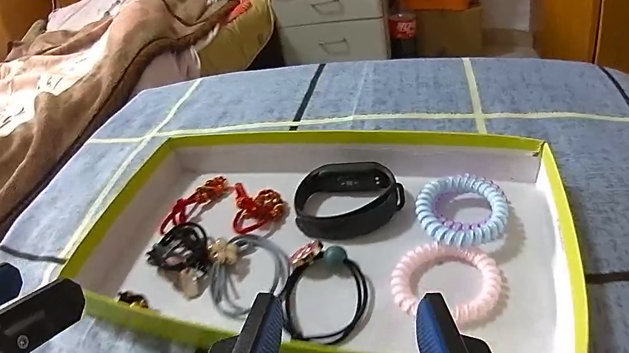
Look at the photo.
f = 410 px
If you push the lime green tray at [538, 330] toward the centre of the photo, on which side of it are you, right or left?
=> right
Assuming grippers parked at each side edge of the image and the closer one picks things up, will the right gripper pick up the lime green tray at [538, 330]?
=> yes
